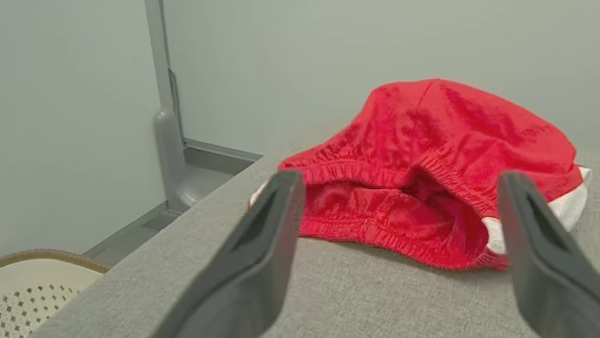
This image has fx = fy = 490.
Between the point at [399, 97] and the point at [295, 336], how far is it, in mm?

approx 198 millimetres

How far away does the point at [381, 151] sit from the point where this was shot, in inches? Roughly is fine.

It's 14 inches away.

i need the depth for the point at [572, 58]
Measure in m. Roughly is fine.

I'd estimate 0.71 metres.

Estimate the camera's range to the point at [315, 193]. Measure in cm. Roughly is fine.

The depth is 36 centimetres.

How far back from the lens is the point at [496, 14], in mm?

That's 739 millimetres.

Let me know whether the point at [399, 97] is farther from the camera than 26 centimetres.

Yes

